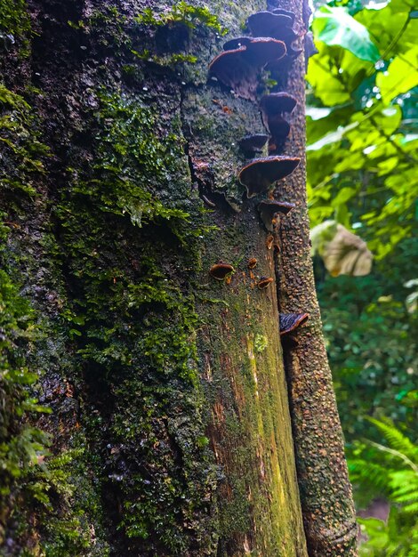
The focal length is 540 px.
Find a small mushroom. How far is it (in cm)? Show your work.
Position in the image: (245, 64)
Endpoints: (221, 81), (281, 41)
Apparent size = √((281 − 221)² + (81 − 41)²) = 72 px
Real size ≈ 6.6 cm
Distance from the camera = focal length × real size ÷ apparent size = 540 × 6.6 ÷ 72 = 49.5 cm
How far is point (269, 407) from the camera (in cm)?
48.1
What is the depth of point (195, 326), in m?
0.442
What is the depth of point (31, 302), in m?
0.402
